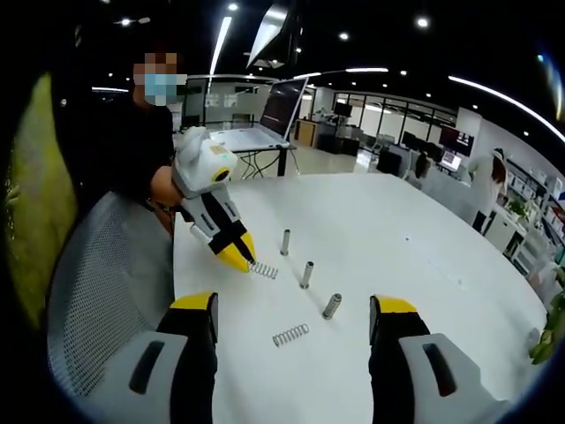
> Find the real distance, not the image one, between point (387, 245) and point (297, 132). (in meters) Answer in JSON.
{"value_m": 5.30}
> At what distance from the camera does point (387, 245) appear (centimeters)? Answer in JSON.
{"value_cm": 44}
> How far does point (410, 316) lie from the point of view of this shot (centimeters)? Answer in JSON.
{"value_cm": 6}
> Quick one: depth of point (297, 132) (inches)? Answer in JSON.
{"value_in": 201}
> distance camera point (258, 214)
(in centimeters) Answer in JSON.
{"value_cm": 49}
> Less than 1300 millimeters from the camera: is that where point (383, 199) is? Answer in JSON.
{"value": true}
